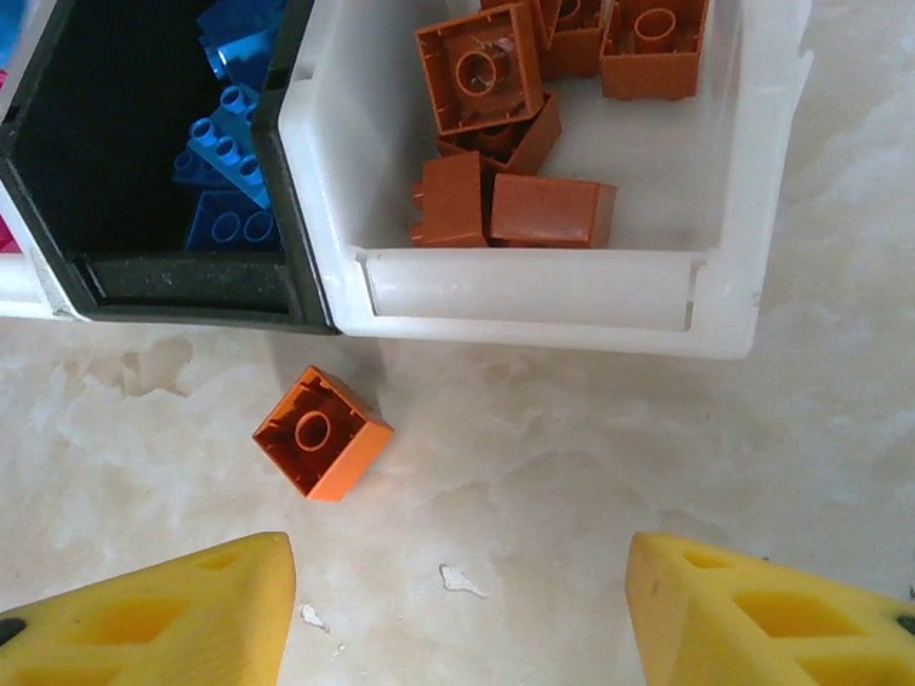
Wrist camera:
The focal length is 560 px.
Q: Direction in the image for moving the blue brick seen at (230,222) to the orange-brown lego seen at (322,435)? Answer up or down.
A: down
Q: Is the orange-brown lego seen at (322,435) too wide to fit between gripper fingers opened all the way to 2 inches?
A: nope
